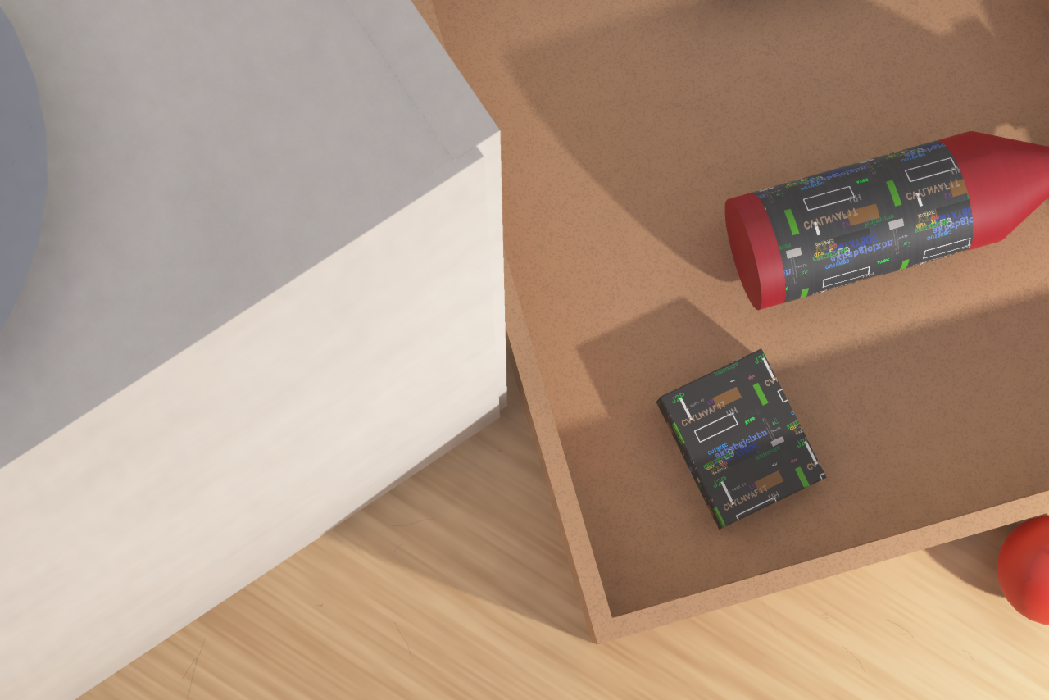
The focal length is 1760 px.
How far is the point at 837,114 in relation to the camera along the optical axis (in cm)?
111.0

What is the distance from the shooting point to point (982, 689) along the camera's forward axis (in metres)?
1.059

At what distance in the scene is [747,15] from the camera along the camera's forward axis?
1.120 meters

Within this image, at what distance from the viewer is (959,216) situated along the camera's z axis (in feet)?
3.395

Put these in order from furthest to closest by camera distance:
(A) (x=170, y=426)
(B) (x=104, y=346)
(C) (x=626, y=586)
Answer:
(C) (x=626, y=586) > (A) (x=170, y=426) > (B) (x=104, y=346)

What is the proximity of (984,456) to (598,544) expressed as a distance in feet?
0.796

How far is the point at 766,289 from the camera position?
3.398 ft

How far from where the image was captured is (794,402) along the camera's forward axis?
1082mm

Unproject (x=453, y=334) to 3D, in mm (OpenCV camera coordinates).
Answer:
(-28, -6, 705)

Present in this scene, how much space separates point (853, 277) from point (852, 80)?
144 millimetres

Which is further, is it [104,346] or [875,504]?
[875,504]

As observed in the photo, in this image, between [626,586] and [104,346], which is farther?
[626,586]

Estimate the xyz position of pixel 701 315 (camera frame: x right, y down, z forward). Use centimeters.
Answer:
(10.9, -2.1, 109.0)

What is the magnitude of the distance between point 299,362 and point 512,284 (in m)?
0.452

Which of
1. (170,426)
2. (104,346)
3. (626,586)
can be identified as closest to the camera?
(104,346)

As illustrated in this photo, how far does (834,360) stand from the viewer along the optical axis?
1.086 meters

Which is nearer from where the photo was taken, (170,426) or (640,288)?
(170,426)

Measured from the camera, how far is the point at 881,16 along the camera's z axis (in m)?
1.121

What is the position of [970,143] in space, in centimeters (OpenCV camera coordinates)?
(26.5, -12.3, 104.6)

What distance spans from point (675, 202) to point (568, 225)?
0.069m

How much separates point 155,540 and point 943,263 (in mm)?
575

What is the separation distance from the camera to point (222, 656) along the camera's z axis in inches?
41.70

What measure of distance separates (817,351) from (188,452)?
0.574 metres
